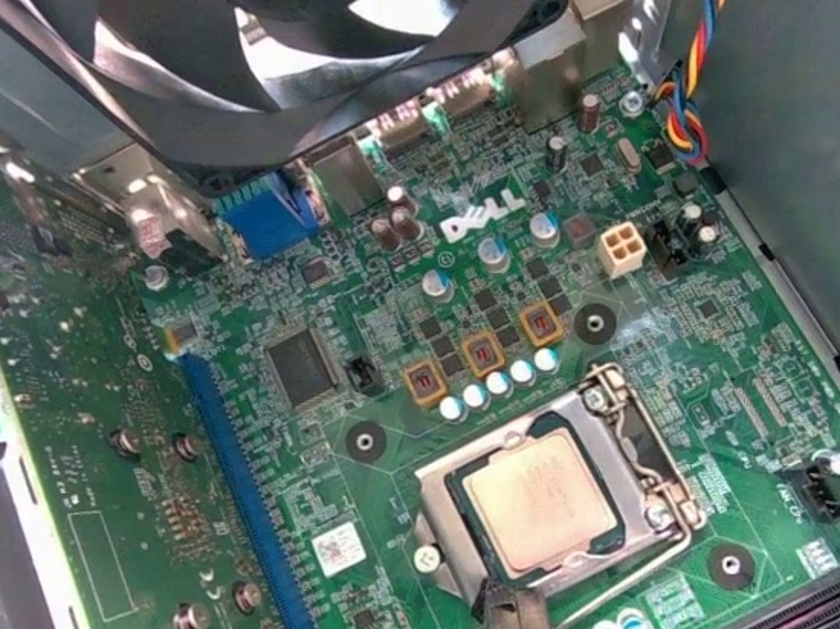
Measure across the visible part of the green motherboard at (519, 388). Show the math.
Physical size ≈ 18.9 cm
Edges: (38, 474), (803, 338)
Apparent size = √((803 - 38)² + (474 - 338)²) = 777 px
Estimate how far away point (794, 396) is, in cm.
17.1
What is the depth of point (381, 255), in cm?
19.2
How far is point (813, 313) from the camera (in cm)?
18.1
